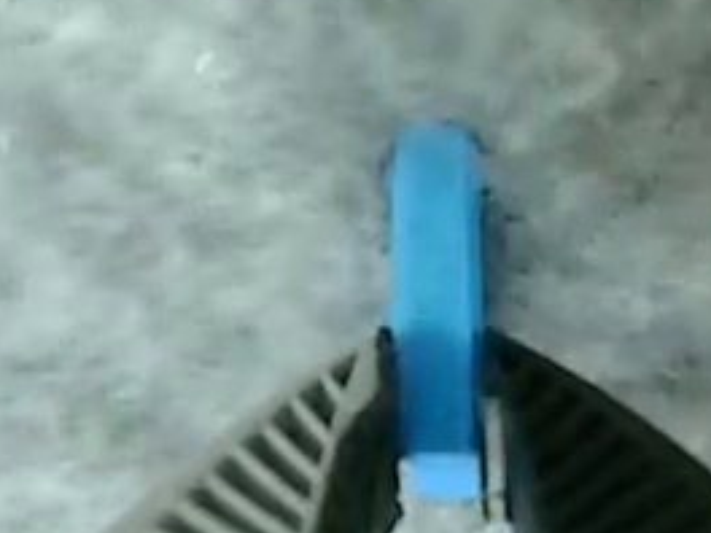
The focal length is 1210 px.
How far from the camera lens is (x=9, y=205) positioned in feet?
0.417

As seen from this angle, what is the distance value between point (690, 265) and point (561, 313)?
15 millimetres

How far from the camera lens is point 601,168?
0.120 metres

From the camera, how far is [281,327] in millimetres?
132

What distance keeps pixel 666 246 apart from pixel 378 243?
30 mm

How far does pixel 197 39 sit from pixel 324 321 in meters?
0.033

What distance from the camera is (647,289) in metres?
0.126

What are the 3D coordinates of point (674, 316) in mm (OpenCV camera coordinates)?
(34, 5, 127)

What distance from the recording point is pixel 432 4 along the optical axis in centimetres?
11.3

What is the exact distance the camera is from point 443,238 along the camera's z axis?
0.116 metres

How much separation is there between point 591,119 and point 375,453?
0.038 meters

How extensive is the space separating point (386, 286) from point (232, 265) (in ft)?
0.052

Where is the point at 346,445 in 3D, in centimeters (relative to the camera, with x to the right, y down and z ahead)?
(-0.1, 1.5, 10.7)

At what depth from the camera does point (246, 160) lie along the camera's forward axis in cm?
12.3

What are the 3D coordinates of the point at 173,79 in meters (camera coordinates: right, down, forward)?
(-0.017, -0.018, 0.119)

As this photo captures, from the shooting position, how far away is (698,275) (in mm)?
125

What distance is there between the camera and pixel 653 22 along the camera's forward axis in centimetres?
11.2

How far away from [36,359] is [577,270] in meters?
0.058
